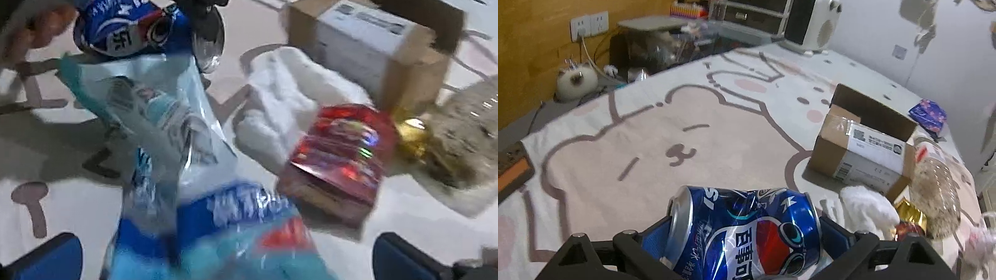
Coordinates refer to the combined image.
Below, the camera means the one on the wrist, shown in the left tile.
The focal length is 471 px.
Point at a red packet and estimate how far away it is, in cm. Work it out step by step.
Pixel: (338, 164)
Opposite edges: (299, 141), (382, 178)
Apparent span = √((382 − 299)² + (178 − 141)²) = 91 px
Real span ≈ 5.4 cm
Distance = focal length × real span / apparent span = 471 × 5.4 / 91 = 27.9 cm
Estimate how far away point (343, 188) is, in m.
0.248
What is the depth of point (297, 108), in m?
0.310
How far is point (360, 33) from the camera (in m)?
0.366
